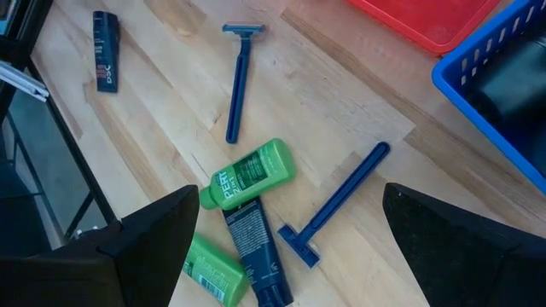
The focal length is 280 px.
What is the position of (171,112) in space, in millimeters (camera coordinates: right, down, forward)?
(-115, -46, 322)

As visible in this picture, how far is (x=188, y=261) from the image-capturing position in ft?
0.869

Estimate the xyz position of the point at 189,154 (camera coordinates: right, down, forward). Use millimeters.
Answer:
(-89, 3, 306)

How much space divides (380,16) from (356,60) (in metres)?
0.061

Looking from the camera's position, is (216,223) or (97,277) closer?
(97,277)

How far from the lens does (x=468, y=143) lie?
0.184m

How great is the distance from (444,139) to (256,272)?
17.6 centimetres

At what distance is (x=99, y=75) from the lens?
0.376 meters

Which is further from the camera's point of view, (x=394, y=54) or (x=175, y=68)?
(x=175, y=68)

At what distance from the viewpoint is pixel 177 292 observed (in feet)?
1.003

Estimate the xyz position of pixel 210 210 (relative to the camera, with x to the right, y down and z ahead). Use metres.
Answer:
(-0.063, 0.060, 0.289)

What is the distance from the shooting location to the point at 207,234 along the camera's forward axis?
28.9 centimetres

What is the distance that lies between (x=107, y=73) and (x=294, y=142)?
284mm

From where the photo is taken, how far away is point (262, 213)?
0.251 metres

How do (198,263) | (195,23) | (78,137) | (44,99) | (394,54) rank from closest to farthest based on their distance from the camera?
(394,54), (198,263), (195,23), (78,137), (44,99)

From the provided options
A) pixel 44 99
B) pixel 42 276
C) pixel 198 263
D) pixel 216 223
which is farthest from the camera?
pixel 44 99

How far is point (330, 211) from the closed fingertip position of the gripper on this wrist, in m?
0.116

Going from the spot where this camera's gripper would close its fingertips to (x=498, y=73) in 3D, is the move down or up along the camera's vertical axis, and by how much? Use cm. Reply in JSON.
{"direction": "up", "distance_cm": 6.0}

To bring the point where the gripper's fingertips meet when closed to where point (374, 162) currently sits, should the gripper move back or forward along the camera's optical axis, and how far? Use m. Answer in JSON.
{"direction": "forward", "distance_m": 0.097}

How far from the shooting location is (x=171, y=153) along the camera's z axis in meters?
0.320

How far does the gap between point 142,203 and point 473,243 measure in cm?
34.4

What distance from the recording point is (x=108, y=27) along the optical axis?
0.360 metres

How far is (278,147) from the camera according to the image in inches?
9.09

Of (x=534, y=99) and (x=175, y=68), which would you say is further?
(x=175, y=68)

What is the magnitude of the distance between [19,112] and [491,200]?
721 mm

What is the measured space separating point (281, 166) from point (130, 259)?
166mm

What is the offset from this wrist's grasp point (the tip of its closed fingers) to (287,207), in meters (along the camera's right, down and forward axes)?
(0.004, 0.031, 0.137)
